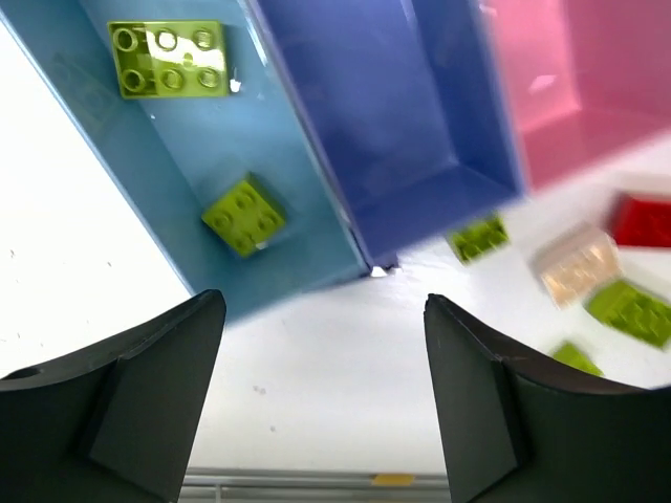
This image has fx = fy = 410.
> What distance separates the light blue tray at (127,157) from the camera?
As far as I can tell, the light blue tray at (127,157) is 166 mm from the camera.
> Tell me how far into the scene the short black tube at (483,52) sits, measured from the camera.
I'd need a view that shows the short black tube, and this one doesn't.
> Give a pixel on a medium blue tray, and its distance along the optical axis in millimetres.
(419,105), 222 mm
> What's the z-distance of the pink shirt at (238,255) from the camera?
I can't answer that: there isn't a pink shirt in the photo.
